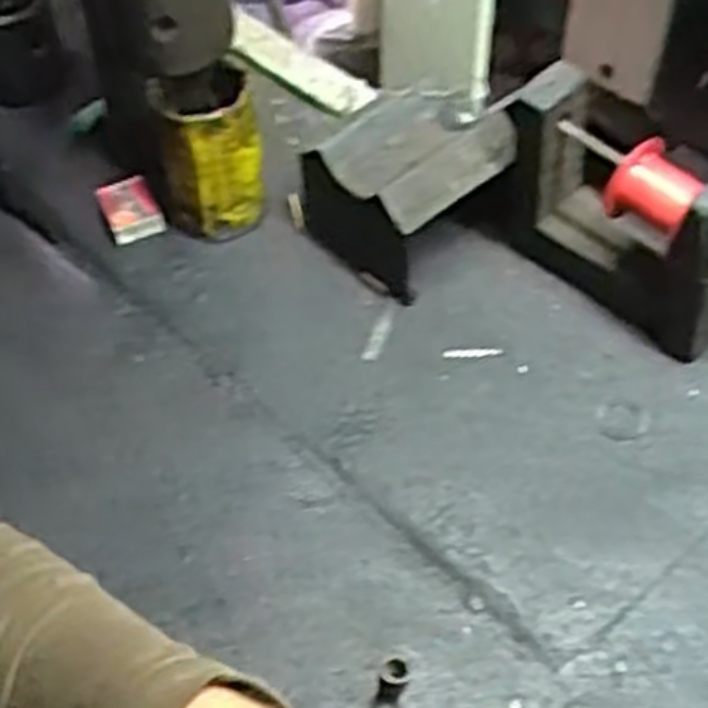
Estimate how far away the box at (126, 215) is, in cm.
85.2
